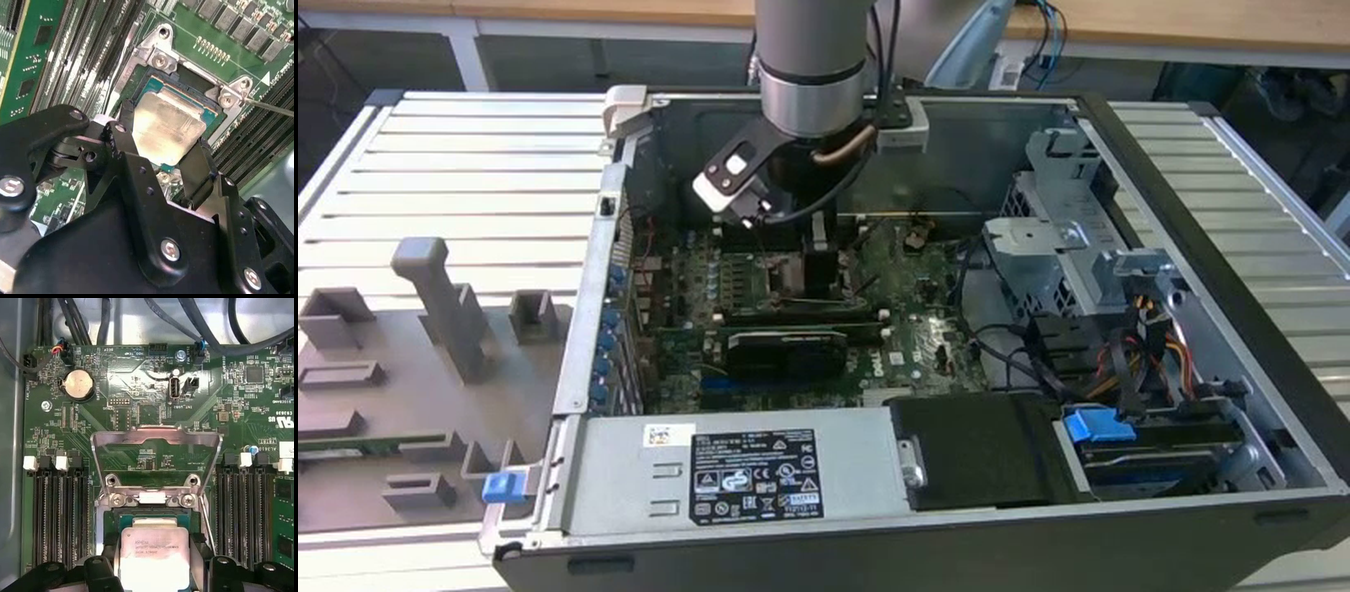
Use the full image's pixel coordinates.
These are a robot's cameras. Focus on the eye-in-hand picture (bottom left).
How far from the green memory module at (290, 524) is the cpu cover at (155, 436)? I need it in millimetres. Around 97 millimetres
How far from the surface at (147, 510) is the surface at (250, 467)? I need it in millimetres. Around 72 millimetres
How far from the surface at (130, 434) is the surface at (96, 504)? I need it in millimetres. Around 52 millimetres
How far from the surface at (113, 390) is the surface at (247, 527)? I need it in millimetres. Around 131 millimetres
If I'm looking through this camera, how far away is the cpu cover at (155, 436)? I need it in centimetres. Around 16.8 centimetres
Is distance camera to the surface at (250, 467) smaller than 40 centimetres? Yes
